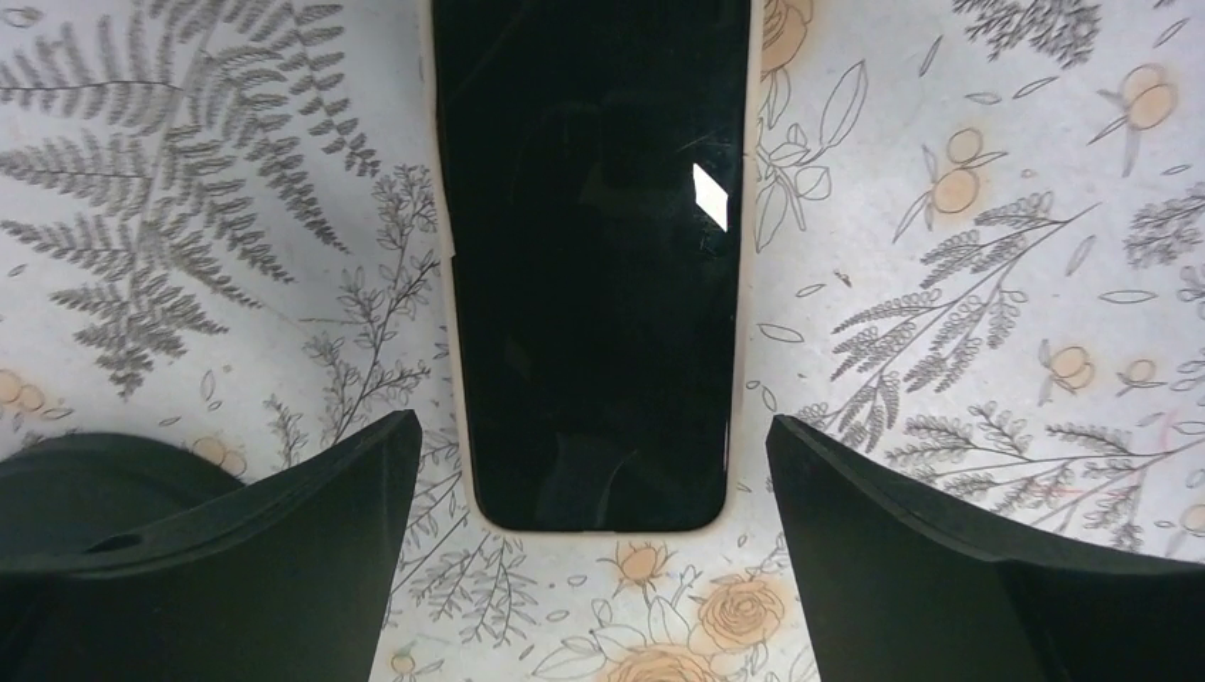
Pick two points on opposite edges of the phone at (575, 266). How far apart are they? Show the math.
Actual size ~ 7.0 cm
Opposite edges: (451, 266), (738, 266)
Apparent size = 738 - 451 = 287 px
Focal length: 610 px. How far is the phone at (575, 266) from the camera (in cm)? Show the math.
Distance from the camera = focal length * actual size / apparent size = 610 * 7.0 / 287 = 14.9 cm
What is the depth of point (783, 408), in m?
0.17
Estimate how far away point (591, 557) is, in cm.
19.1
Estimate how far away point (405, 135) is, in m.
0.15
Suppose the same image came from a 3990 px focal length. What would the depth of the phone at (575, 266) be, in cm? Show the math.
Distance from the camera = focal length * actual size / apparent size = 3990 * 7.0 / 287 = 97.3 cm
